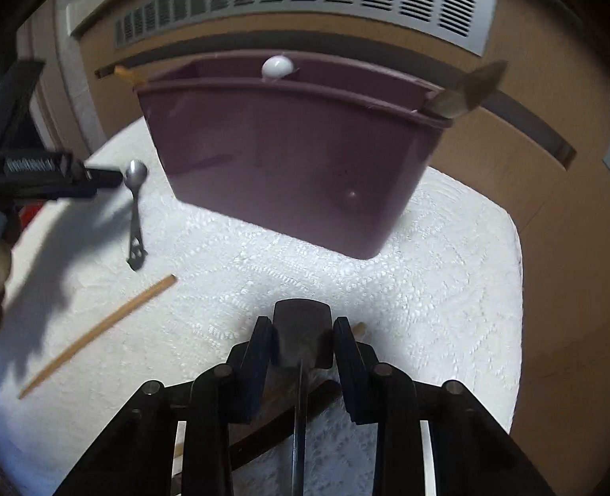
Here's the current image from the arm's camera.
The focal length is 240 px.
<question>Determine whether the purple bin at <287, 165> is positioned at a distance of less than 25 cm from the camera. (Y/N)</question>
<answer>Y</answer>
<question>Guess how far the cloth at <442, 277> is from the lens.</question>
<answer>Looks like 16.8 cm.</answer>
<question>How far off is the wooden chopstick at <100, 329> from whoever took this picture?</question>
<answer>Approximately 12.2 cm.</answer>
<question>How much is the distance from the dark stick at <287, 423> to the cloth at <442, 277>?</question>
<answer>About 15.0 cm apart.</answer>
<question>does point <508, 227> exceed 14 cm in distance from the camera
(Y/N)</question>
<answer>Y</answer>
